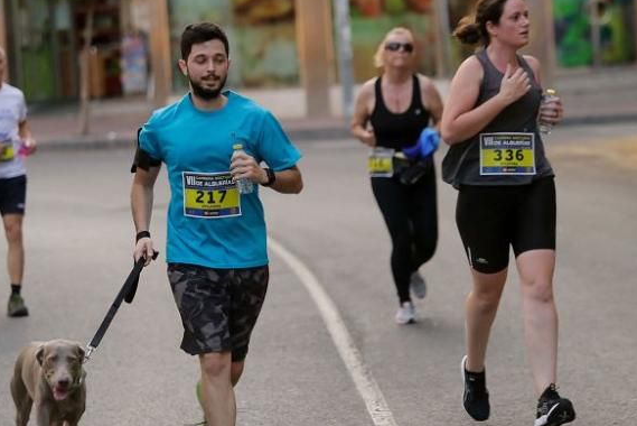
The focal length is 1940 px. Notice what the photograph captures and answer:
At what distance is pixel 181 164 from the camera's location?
7298mm

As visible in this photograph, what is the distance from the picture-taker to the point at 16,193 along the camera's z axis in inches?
515

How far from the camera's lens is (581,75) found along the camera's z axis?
3880 cm

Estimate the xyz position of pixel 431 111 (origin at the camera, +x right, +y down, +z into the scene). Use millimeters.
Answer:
(681, -611, 11784)

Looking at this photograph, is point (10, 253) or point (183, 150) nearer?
point (183, 150)

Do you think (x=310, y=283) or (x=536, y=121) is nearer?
(x=536, y=121)

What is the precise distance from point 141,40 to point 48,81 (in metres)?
3.38

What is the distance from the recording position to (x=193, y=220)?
7348 mm

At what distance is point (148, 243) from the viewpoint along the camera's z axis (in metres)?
7.23

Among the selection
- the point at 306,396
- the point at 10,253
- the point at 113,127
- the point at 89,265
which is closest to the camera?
the point at 306,396

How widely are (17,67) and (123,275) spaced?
91.1ft

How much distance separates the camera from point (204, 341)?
7.29 m

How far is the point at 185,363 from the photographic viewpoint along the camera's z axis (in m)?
10.7

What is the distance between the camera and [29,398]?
7.51 metres

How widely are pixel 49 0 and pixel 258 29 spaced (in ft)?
17.8

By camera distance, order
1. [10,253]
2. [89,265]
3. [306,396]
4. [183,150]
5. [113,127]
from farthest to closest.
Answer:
[113,127] > [89,265] > [10,253] > [306,396] > [183,150]

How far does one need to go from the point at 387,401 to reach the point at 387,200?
2.74 meters

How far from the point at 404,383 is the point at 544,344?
161 centimetres

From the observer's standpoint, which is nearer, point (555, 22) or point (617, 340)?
point (617, 340)

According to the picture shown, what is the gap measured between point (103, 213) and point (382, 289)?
7.63 metres

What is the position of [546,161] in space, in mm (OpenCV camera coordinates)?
(979, -218, 8398)

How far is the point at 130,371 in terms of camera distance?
10.5 m

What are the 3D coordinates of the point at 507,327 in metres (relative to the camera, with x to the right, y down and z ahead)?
(1.11, 0.67, 11.44)
